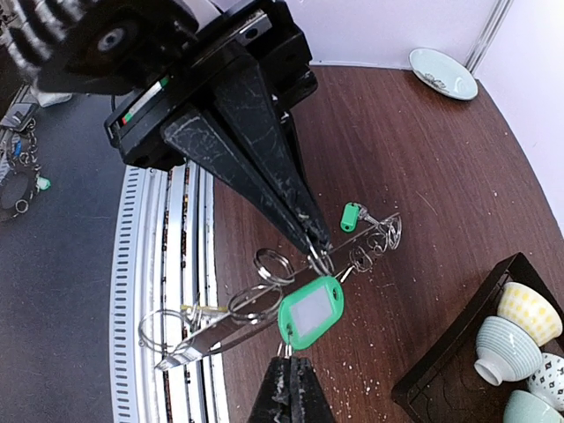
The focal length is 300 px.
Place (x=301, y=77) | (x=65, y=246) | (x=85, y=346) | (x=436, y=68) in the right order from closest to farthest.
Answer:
(x=301, y=77)
(x=85, y=346)
(x=65, y=246)
(x=436, y=68)

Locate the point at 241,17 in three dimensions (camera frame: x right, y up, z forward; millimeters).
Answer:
(-19, 80, 107)

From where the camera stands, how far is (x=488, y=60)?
24.45 inches

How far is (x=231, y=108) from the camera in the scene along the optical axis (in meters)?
0.106

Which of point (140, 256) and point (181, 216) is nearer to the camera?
point (140, 256)

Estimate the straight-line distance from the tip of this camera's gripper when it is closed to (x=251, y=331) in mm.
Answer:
295

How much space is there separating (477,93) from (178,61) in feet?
2.599

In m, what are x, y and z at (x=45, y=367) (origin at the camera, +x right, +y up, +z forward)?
(-0.361, -0.238, 0.303)

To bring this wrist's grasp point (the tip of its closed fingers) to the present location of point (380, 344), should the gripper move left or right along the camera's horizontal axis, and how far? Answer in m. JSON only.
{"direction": "right", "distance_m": 0.126}

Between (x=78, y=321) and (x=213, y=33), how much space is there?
43.2 centimetres

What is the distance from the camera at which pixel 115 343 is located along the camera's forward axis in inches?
13.32

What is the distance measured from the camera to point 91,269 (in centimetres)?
38.3

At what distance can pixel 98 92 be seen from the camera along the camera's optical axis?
0.228ft

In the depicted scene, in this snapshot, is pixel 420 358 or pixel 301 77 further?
pixel 420 358

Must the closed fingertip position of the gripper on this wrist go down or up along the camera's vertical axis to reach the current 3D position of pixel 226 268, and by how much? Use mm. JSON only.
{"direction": "down", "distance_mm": 27}

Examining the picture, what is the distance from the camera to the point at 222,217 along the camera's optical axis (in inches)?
17.29

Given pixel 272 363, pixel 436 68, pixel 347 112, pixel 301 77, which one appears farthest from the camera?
pixel 436 68

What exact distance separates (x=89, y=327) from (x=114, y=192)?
22.1 centimetres

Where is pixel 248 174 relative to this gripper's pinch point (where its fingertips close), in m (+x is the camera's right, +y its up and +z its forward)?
(-0.016, 0.068, 0.020)

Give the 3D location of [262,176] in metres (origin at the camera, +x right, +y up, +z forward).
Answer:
(-0.009, 0.013, 0.116)

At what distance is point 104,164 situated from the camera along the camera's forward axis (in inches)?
18.44

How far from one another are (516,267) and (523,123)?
410mm

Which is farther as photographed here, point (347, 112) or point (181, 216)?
point (347, 112)

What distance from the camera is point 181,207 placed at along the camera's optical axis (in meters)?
0.442

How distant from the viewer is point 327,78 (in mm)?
598

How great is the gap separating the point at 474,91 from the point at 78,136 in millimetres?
902

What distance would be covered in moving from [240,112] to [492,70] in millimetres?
838
